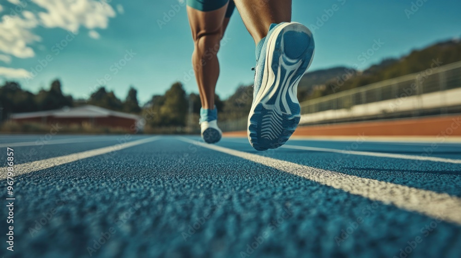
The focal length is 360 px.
[INFO] approx. length of the blue running shoe near (279, 84): 11.0 inches.
[INFO] the blue running shoe near (279, 84) width, estimated: 3.6 inches.
